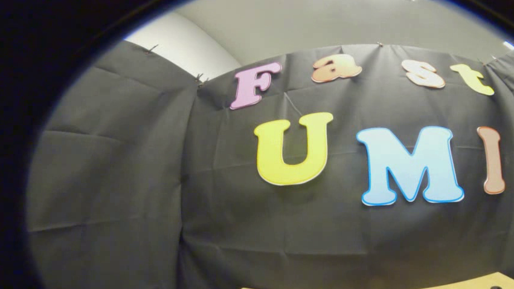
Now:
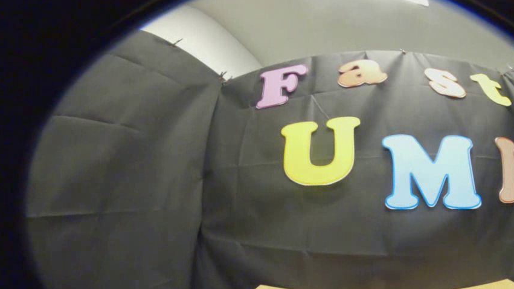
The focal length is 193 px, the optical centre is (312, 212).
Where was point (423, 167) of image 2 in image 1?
[401, 161]
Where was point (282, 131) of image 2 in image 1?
[255, 131]
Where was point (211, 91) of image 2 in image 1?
[187, 94]
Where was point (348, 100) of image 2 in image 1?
[322, 95]
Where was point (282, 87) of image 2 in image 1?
[256, 87]
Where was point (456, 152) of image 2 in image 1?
[435, 144]
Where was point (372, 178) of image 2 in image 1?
[348, 174]
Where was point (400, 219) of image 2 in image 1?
[378, 215]
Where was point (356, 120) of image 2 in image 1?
[329, 116]
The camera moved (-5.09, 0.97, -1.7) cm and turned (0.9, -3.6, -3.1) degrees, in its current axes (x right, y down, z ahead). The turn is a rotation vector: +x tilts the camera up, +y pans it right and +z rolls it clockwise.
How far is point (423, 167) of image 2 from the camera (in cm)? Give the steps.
Match in image 1: (401, 161)
Lens distortion: too large to triangulate
Estimated depth ≈ 64.2 cm
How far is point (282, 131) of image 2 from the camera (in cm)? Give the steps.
Match in image 1: (255, 131)
Lens distortion: too large to triangulate
Estimated depth ≈ 88.8 cm
